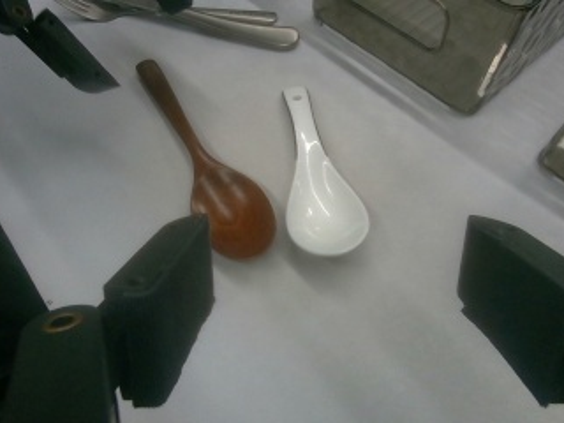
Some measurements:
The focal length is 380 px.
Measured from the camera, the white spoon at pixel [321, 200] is 208mm away.
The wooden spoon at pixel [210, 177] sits 216mm from the camera.
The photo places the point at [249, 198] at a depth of 206mm.
